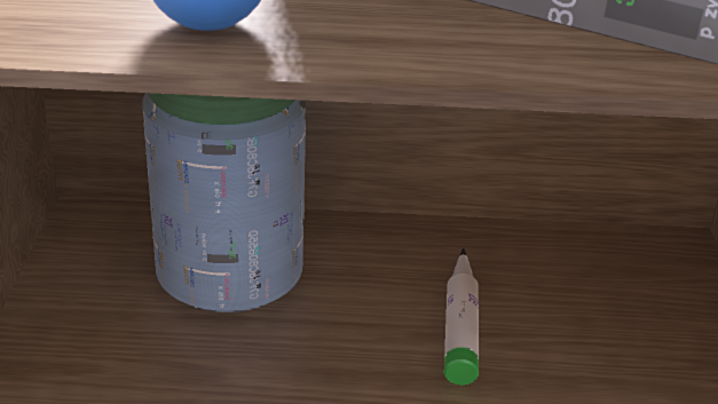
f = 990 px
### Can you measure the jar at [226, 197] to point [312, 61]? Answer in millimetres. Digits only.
178

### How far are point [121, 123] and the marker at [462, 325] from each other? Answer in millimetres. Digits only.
229

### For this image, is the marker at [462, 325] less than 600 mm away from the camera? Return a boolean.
True

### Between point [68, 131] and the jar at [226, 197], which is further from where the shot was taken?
point [68, 131]

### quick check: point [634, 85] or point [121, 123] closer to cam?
point [634, 85]

